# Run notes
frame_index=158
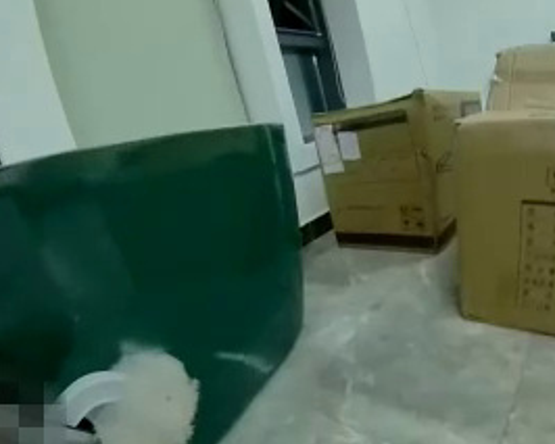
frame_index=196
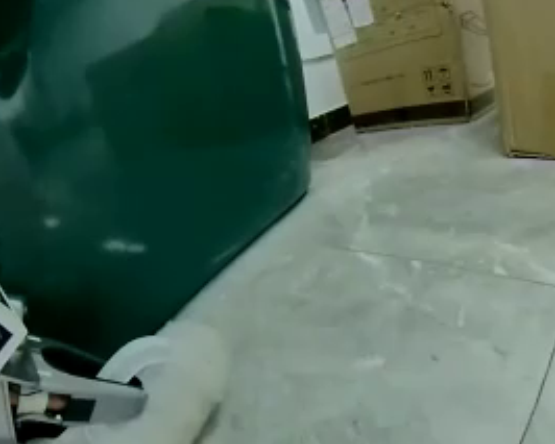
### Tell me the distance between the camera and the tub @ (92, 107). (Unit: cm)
35.5 centimeters

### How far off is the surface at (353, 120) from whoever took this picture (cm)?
118.4 centimeters

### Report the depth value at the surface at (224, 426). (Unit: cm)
23.6 centimeters

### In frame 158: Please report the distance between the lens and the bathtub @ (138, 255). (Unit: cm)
39.6 centimeters

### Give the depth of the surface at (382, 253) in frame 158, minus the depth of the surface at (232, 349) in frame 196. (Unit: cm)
79.1 centimeters

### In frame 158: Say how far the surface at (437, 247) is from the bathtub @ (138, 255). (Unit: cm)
91.9 centimeters

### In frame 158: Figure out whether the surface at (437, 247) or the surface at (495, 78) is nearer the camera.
The surface at (495, 78)

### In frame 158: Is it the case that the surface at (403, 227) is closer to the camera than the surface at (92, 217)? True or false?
False

